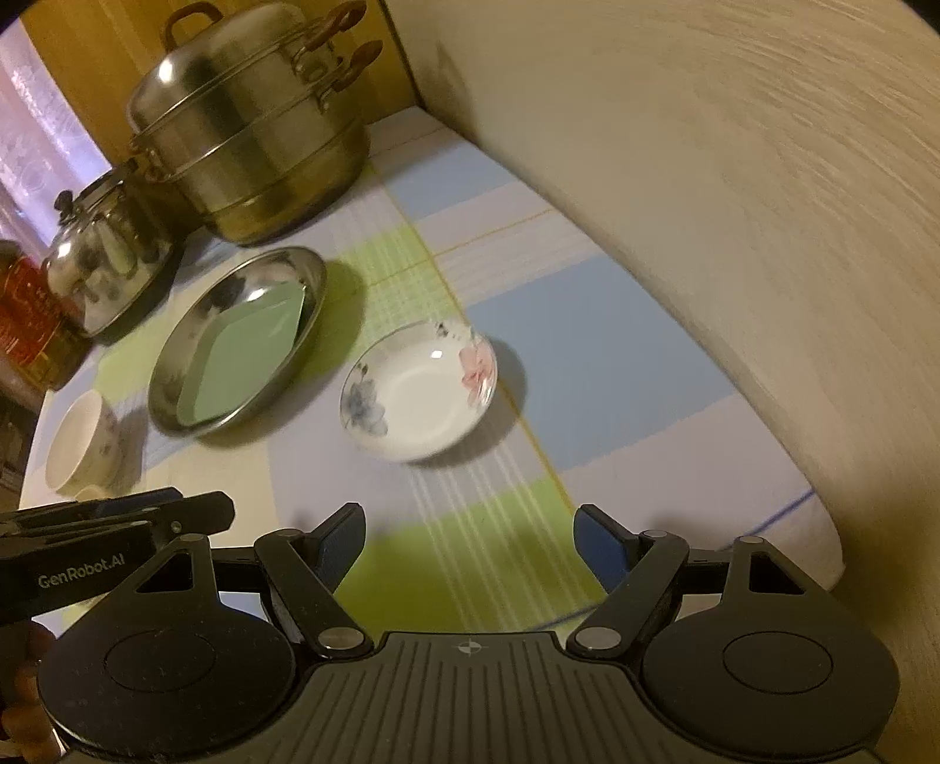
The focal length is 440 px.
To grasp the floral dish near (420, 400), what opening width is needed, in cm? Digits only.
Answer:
10.3
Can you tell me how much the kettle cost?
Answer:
No, I can't tell its price.
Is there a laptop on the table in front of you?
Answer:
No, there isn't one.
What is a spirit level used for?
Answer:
A spirit level is used to check whether a surface is perfectly horizontal or vertical.
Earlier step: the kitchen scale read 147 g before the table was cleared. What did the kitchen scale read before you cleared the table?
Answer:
The kitchen scale read 147 g.
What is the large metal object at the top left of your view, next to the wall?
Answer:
It is a stacked stainless steel steamer pot with a lid and brown handles.
